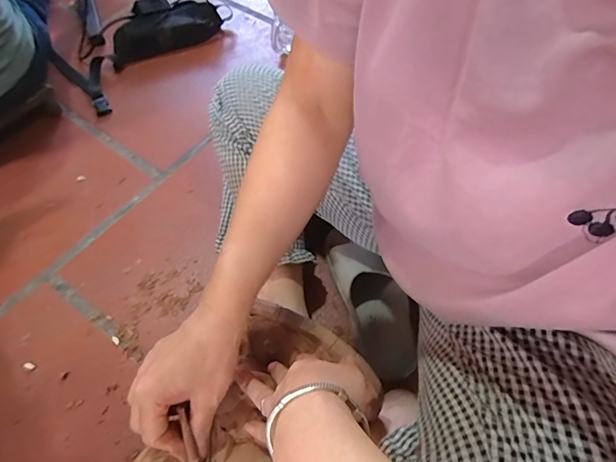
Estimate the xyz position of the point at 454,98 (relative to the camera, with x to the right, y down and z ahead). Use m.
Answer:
(0.083, -0.075, 0.238)

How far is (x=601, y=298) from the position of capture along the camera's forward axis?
179 millimetres

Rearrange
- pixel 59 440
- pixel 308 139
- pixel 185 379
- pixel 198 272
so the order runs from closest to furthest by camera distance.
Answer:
pixel 185 379 → pixel 308 139 → pixel 59 440 → pixel 198 272

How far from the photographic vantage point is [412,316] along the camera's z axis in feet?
2.024

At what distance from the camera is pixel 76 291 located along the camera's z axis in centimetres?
66.5

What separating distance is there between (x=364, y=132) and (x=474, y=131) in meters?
0.112

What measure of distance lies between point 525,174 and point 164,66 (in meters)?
0.982

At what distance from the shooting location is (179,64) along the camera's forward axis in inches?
39.79

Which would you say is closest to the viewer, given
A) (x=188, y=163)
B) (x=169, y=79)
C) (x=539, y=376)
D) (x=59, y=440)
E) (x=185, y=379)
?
(x=539, y=376)

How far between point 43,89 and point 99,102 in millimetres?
101

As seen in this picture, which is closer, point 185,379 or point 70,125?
point 185,379

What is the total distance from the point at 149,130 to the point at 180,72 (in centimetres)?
20.2

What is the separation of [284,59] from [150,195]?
490 mm

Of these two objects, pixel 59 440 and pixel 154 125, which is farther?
pixel 154 125

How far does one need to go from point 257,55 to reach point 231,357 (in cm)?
87.9

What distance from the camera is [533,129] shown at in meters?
0.195

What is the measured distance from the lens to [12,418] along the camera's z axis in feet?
1.829

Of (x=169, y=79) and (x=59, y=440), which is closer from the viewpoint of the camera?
(x=59, y=440)

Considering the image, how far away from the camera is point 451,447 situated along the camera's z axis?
26.2 cm

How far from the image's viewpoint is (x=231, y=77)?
2.131 feet

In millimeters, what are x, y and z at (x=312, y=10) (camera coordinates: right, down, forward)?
(3, -159, 306)

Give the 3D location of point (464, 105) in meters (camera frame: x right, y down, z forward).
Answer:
(0.081, -0.064, 0.217)

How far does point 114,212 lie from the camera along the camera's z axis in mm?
750
